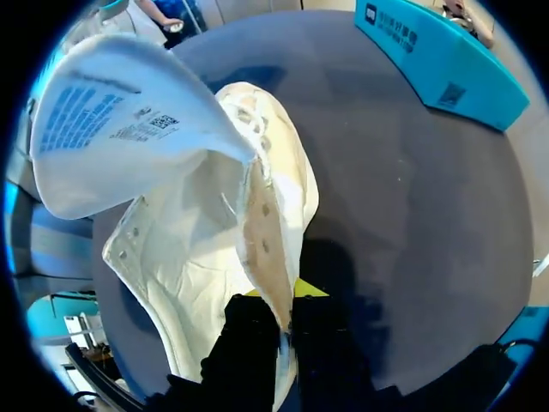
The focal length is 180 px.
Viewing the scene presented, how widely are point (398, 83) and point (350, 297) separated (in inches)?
11.94

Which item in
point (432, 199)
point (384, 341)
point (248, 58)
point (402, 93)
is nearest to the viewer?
point (384, 341)

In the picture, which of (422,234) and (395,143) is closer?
(422,234)

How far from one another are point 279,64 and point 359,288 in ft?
1.079

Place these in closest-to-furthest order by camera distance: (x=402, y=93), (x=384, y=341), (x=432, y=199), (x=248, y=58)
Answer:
(x=384, y=341) < (x=432, y=199) < (x=402, y=93) < (x=248, y=58)

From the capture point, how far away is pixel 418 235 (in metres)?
0.142

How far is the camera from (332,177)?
0.551ft

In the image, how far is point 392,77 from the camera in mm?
192

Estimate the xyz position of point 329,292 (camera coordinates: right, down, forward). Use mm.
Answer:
(38, 71, 145)

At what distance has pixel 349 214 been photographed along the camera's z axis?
0.158m

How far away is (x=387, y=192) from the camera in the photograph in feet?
0.514

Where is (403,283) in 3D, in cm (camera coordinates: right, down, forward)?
(11.0, 6.8, 13.5)

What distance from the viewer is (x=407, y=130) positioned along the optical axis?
0.168 meters

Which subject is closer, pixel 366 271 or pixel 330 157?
pixel 366 271

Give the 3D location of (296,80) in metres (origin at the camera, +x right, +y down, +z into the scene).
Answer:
(0.014, -0.186, 0.208)

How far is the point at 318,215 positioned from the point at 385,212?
65 mm

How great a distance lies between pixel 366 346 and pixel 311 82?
1.052 ft

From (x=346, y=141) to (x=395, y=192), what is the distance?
74 mm

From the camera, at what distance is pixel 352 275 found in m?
0.145

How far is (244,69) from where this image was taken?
0.233m

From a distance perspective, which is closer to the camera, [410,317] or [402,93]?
[410,317]

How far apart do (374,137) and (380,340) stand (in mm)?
212

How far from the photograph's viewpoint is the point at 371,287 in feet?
0.458
